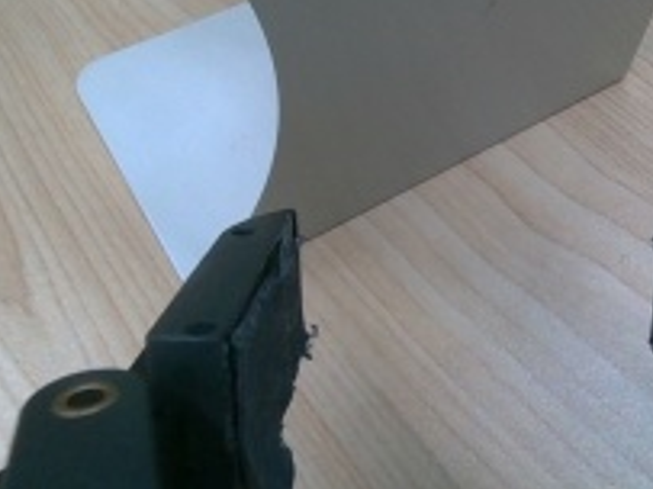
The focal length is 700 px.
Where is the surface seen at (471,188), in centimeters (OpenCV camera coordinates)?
(3.8, -1.5, 18.0)

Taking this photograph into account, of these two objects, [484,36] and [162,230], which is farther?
[162,230]

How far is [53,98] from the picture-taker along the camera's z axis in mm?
203

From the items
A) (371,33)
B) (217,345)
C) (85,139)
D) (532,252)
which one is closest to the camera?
(217,345)

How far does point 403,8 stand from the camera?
115mm

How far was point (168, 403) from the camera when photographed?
73 mm

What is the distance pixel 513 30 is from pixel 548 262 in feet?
0.186

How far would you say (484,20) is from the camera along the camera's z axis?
0.463 feet

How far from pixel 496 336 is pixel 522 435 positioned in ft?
0.076

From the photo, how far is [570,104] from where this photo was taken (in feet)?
0.624

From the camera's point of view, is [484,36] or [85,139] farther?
[85,139]

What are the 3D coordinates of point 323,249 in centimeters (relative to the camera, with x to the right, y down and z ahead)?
(0.0, 0.1, 17.4)

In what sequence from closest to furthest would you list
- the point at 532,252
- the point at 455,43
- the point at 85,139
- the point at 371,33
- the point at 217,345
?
the point at 217,345 < the point at 371,33 < the point at 455,43 < the point at 532,252 < the point at 85,139

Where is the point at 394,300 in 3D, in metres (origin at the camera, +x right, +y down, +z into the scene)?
(0.016, 0.013, 0.166)

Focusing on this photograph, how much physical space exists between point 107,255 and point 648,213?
13.6 centimetres

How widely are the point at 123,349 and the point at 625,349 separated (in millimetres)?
114

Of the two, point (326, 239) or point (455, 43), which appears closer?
point (455, 43)

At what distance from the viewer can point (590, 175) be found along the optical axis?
180 mm

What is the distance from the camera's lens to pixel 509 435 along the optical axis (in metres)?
0.148

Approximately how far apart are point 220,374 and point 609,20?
0.478ft

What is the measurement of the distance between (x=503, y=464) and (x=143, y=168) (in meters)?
0.116

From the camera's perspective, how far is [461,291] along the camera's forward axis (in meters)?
0.166

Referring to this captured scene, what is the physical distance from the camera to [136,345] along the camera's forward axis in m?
0.164
